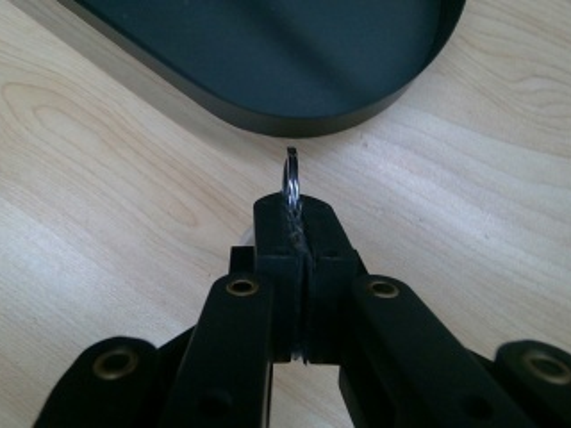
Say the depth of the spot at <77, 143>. 19.1 cm.
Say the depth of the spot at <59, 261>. 18.5 cm.
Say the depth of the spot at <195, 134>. 19.5 cm.
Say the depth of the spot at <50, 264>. 18.5 cm.
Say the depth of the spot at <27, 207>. 18.7 cm.
